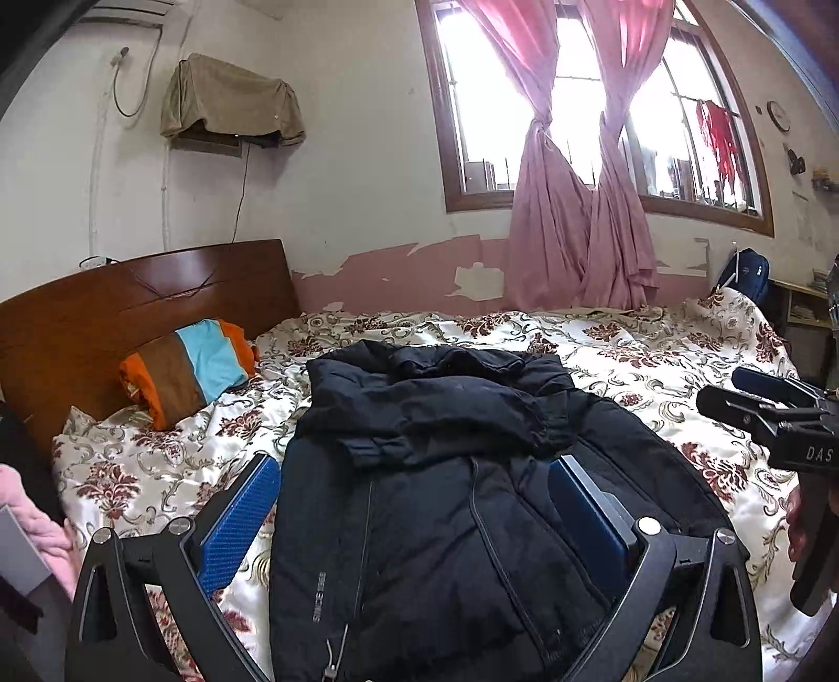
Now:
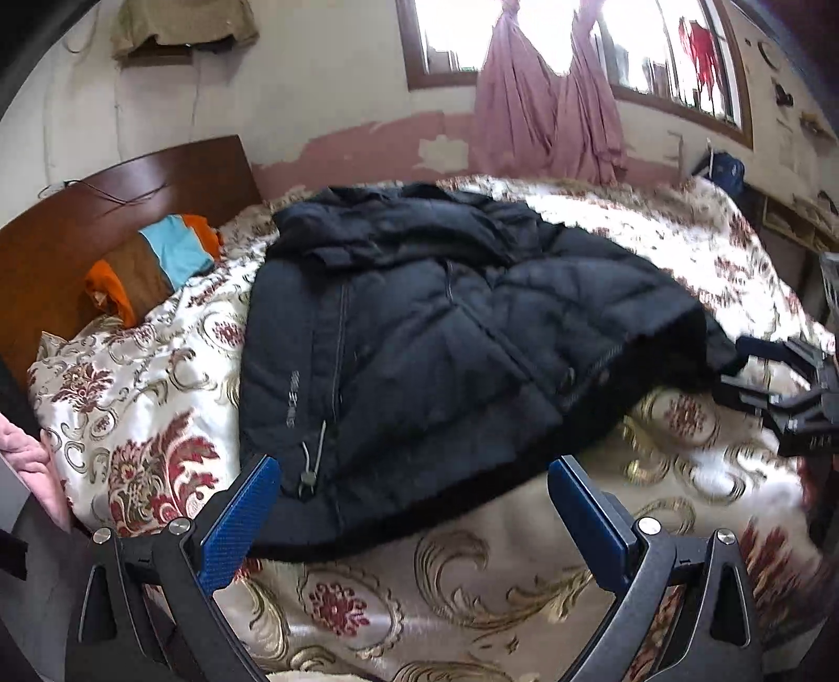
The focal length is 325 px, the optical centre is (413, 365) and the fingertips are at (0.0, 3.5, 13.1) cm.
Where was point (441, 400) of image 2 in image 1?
[447, 641]
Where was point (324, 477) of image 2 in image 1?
[344, 675]
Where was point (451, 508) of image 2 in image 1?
out of view
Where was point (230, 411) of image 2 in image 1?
[260, 590]
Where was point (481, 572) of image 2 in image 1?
out of view
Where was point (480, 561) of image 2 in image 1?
out of view
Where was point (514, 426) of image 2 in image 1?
[503, 671]
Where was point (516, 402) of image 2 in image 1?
[509, 649]
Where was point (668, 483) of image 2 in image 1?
out of view
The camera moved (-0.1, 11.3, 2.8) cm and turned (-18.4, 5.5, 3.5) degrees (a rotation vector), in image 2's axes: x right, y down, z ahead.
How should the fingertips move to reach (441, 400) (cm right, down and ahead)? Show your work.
Same point in image 1: (447, 641)
Lens distortion: too large to triangulate
Depth by eye ~ 19.1 cm
Right of the camera = (x - centre x) * depth / focal length = (441 - 413) * 19.1 / 325 = 1.6 cm
Down from the camera = (y - centre y) * depth / focal length = (400 - 365) * 19.1 / 325 = 2.1 cm
From the fingertips = (right, down, depth) - fingertips = (1.6, 2.1, 19.1) - (0.0, 3.5, 13.1) = (1.6, -1.4, 6.0) cm
Would the fingertips close on that exact spot? no
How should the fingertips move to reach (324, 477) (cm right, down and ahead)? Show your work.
Same point in image 1: (344, 675)
Lens distortion: too large to triangulate
Depth by eye ~ 20.1 cm
Right of the camera ~ -5.9 cm
Down from the camera ~ 7.4 cm
From the fingertips = (right, down, depth) - fingertips = (-5.9, 7.4, 20.1) - (0.0, 3.5, 13.1) = (-5.9, 3.9, 7.0) cm
Would the fingertips close on that exact spot? no
